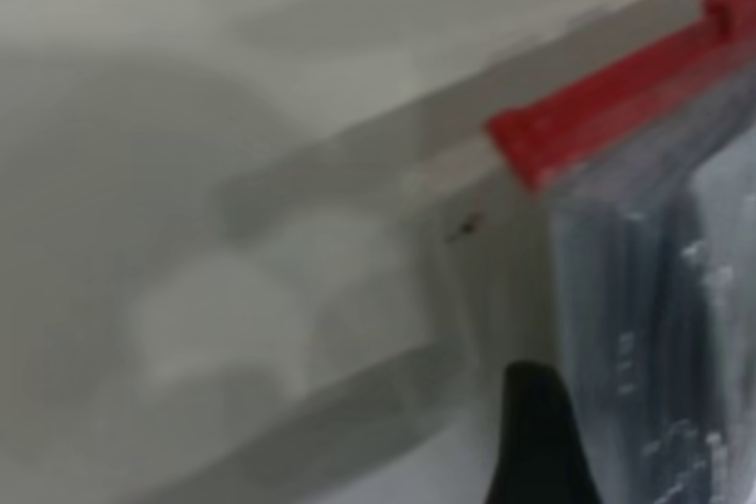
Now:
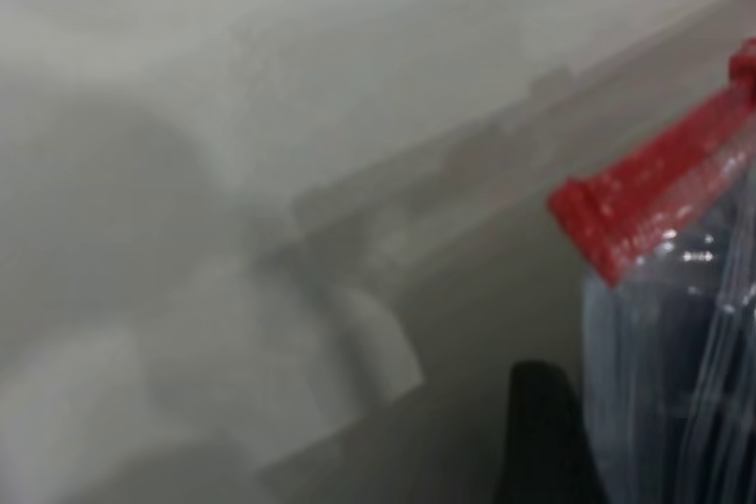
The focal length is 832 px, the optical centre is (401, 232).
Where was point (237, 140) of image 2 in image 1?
out of view
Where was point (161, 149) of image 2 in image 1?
out of view
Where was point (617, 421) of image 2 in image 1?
on the gripper
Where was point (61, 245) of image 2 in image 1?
out of view
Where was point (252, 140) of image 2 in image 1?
out of view
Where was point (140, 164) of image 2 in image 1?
out of view
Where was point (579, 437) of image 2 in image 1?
on the gripper
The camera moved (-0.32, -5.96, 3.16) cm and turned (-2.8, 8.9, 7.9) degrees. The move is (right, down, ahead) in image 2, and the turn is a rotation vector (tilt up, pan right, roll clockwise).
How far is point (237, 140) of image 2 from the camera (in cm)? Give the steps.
Match in image 1: out of view, so can't triangulate
Depth by eye ≈ 9.4 cm
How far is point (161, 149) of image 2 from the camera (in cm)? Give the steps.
Match in image 1: out of view, so can't triangulate
Depth by eye ≈ 8.9 cm
